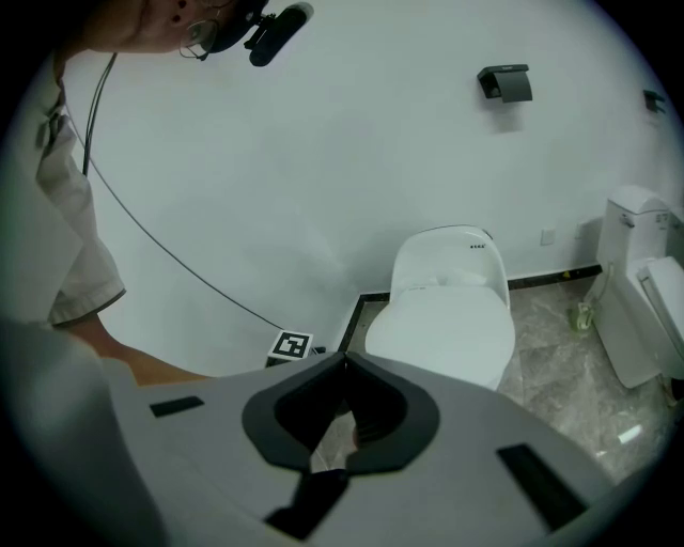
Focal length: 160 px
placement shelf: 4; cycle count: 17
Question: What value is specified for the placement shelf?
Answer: The placement shelf is specified as 4.

Question: The toilet at (x=442, y=319) closer than 100 cm to the lens? Yes or no?
Answer: Yes

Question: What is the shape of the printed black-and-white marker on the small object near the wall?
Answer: Roughly square

Question: Less than 150 cm from the camera: is that where point (x=347, y=196) is? Yes or no?
Answer: Yes

Question: Compute the depth of point (x=442, y=288) in camera coordinates. Give it in centimeters. Roughly is fine. Reply in plain English.
Answer: 51 cm.

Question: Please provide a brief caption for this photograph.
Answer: Gripper view of a white-walled restroom

Question: Taking depth into account, what's the distance between the toilet at (x=442, y=319) and point (x=347, y=196), in centimeters? Roughly is fine. Reply in plain English.
Answer: 70 cm

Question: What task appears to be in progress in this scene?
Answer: Possibly a restroom task with a hand-held gripper

